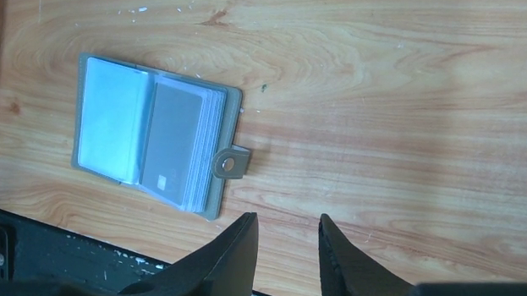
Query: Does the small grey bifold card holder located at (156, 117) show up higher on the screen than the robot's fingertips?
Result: Yes.
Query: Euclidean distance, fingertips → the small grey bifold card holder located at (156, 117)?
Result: Around 18.6 centimeters.
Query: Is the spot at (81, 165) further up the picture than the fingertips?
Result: Yes.
